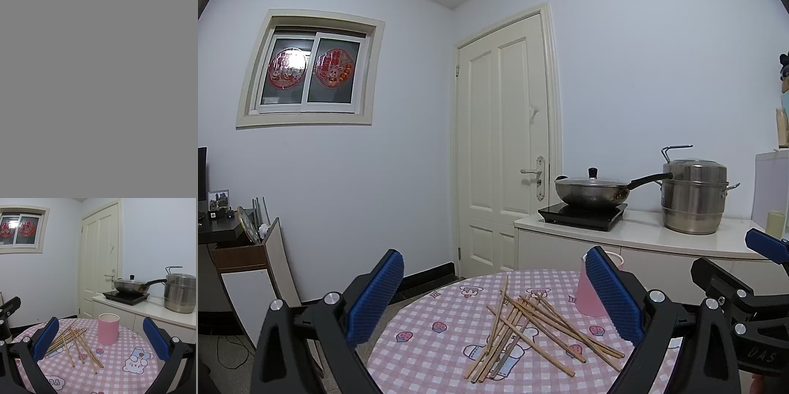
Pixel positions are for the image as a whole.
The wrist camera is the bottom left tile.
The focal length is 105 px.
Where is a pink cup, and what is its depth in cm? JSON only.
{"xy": [108, 329], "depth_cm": 35.0}
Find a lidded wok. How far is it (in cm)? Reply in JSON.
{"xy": [130, 285], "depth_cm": 72.2}
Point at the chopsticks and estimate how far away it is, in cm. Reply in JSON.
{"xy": [76, 343], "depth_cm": 35.1}
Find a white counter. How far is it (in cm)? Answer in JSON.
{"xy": [151, 311], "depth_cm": 55.3}
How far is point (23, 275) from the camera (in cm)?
124.4
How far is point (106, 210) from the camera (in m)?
1.254
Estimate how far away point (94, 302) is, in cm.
83.4
